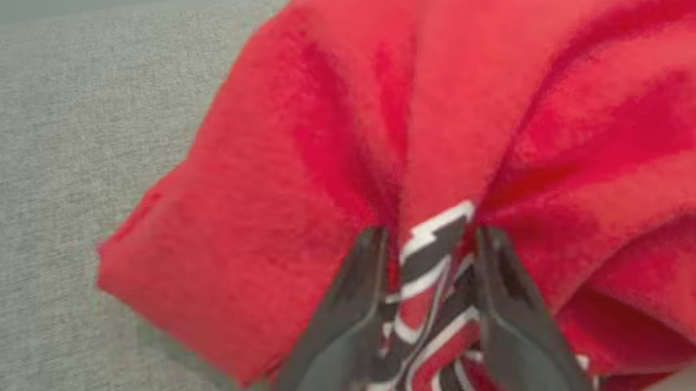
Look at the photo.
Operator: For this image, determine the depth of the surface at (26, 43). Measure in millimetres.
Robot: 217 mm
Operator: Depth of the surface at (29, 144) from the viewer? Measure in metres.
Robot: 0.177 m
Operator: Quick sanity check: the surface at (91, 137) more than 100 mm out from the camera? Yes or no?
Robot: yes
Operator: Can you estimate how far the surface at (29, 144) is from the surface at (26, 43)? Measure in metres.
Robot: 0.065 m
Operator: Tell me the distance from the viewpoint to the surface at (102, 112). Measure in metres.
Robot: 0.187 m
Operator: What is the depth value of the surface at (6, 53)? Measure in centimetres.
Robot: 21.1 cm
